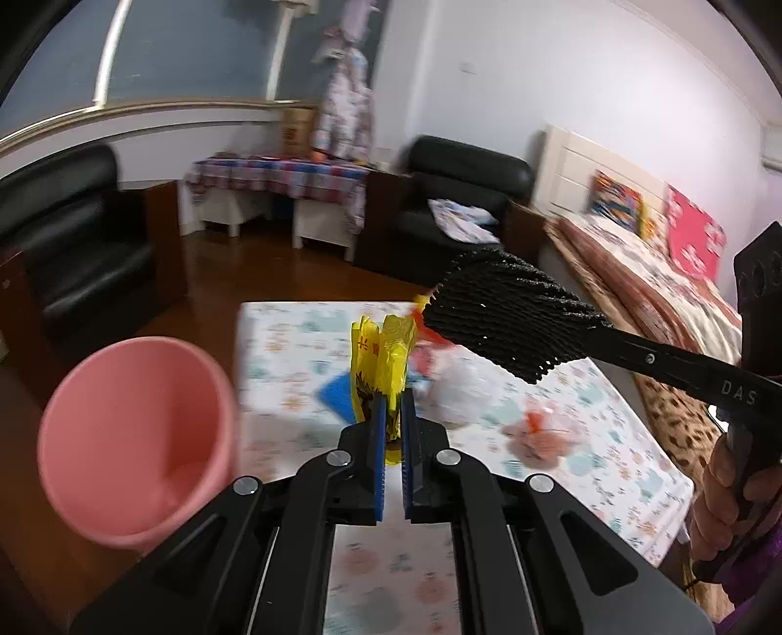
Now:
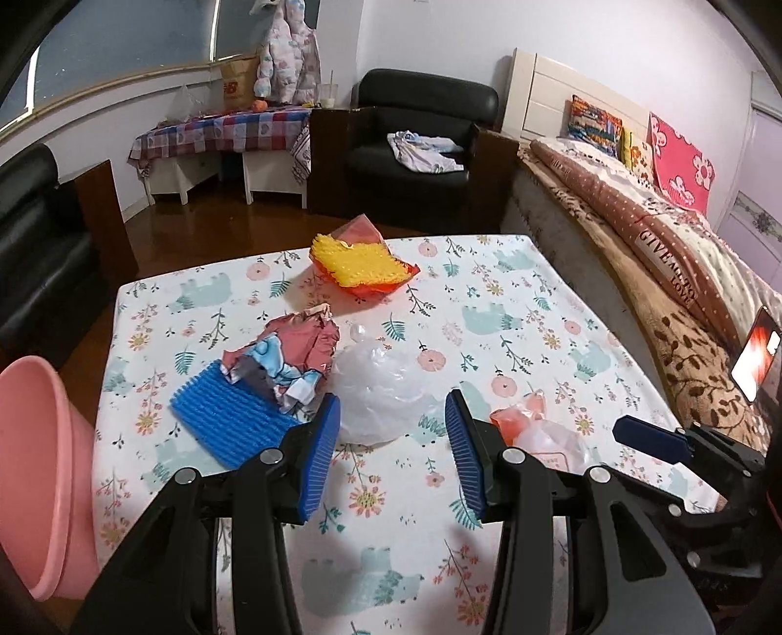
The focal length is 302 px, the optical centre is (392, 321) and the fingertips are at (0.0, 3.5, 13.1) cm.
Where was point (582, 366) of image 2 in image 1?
[583, 397]
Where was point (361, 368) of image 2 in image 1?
[459, 374]
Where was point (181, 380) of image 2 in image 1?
[320, 379]
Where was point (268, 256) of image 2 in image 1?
[373, 304]
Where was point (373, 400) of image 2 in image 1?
[467, 392]
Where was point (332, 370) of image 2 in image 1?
[438, 377]
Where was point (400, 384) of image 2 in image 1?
[483, 384]
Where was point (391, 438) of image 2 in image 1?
[471, 418]
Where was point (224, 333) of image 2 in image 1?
[348, 352]
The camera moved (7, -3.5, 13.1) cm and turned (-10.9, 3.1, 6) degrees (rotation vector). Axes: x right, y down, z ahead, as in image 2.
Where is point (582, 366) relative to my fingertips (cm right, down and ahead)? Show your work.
In image 1: (583, 397)
Lens distortion: too large to triangulate
Depth ~ 24.9 cm
Right of the camera ~ 18.5 cm
Down from the camera ~ 4.3 cm
From the fingertips = (right, down, depth) - fingertips = (18.5, 4.3, 24.9) - (0.0, 3.5, 13.1) = (18.5, 0.8, 11.8) cm
Between the fingers? no
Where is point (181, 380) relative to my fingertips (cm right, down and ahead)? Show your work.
In image 1: (320, 379)
Lens distortion: too large to triangulate
Depth ~ 18.5 cm
Right of the camera ~ -16.1 cm
Down from the camera ~ 4.4 cm
From the fingertips = (right, down, depth) - fingertips = (-16.1, 4.4, 18.5) - (0.0, 3.5, 13.1) = (-16.1, 0.9, 5.4) cm
Between the fingers? no
